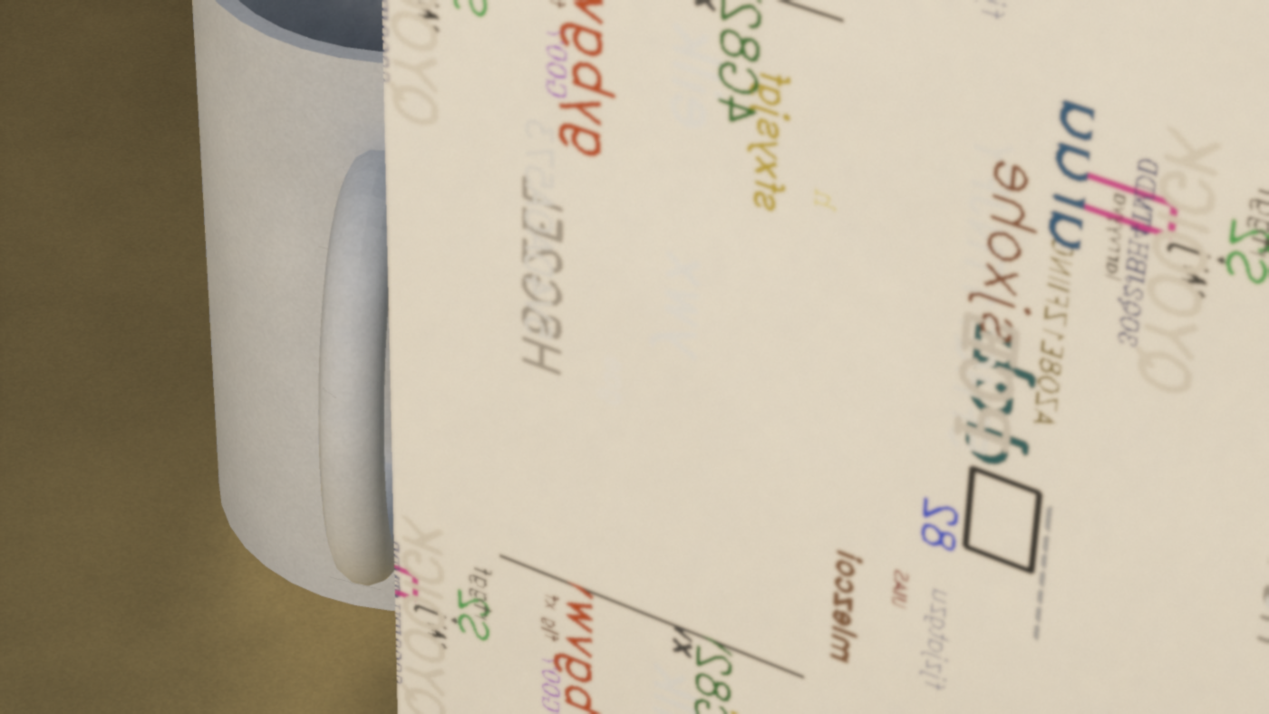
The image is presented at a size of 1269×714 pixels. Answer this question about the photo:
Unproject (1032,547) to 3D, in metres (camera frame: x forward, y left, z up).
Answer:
(0.415, -0.039, -0.019)

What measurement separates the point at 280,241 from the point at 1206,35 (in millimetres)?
315

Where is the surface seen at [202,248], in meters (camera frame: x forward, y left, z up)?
(0.785, 0.081, 0.020)

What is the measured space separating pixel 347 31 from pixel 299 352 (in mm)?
64

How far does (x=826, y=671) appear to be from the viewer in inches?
17.34

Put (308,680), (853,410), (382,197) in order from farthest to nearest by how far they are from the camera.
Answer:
(308,680) → (382,197) → (853,410)

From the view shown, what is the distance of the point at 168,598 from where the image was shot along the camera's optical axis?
0.708 meters

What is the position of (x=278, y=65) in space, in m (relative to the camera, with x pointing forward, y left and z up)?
(0.645, 0.055, 0.045)

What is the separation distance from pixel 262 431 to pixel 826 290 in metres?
0.297

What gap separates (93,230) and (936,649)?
38.6cm

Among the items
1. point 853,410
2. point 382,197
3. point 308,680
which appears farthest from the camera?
point 308,680

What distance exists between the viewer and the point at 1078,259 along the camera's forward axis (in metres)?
0.392

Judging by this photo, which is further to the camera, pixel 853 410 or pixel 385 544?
pixel 385 544

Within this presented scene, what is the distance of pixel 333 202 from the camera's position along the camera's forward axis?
2.153 ft

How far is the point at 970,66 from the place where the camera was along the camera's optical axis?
15.20 inches

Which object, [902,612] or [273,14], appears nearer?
[902,612]

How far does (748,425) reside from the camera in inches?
16.79

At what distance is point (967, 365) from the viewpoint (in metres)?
0.407

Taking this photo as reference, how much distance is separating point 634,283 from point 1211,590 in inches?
2.59

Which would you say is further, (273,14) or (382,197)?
(273,14)

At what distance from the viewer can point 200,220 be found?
0.792 m

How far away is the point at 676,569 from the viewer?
1.455ft
